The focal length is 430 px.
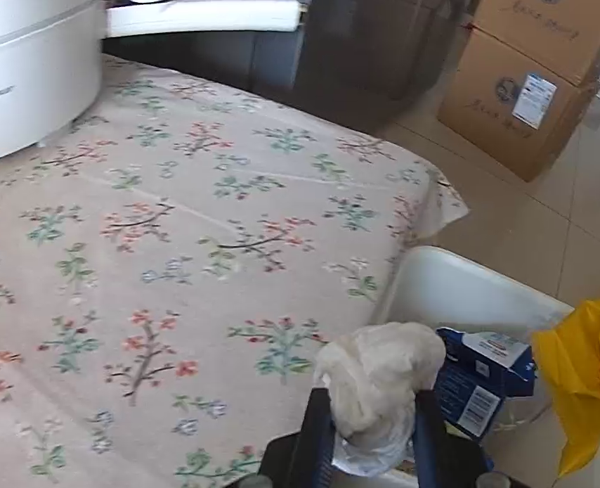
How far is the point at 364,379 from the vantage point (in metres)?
0.113

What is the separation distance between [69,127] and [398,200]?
1.063ft

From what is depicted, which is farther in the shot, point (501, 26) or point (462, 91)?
point (462, 91)

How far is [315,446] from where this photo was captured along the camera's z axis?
3.40 inches

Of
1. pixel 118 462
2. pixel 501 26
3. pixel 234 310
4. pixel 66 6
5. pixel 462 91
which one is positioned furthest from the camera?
pixel 462 91

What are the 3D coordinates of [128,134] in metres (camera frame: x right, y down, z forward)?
(-0.163, -0.104, 0.377)

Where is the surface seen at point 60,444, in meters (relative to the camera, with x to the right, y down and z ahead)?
(-0.129, 0.097, 0.183)

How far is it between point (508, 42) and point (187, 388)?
1071 mm

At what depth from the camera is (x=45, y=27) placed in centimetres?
27.6

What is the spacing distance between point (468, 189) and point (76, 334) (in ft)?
2.969

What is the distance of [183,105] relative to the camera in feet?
1.378

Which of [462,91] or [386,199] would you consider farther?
[462,91]

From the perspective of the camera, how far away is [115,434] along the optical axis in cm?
19.2

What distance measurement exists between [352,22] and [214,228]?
1.485 ft

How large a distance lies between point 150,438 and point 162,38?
2.107 feet

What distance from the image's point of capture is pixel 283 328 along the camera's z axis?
0.819 ft

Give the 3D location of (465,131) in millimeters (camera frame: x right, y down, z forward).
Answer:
(445, -321, 1110)

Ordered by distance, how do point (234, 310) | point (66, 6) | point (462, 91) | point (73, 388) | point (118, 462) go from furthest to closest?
point (462, 91) → point (66, 6) → point (234, 310) → point (73, 388) → point (118, 462)

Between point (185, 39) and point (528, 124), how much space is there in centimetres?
82.9

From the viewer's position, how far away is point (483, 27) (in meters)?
0.942

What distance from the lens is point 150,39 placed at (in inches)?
25.75

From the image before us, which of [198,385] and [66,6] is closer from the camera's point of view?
[198,385]

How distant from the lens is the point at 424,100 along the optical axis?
122.9 centimetres
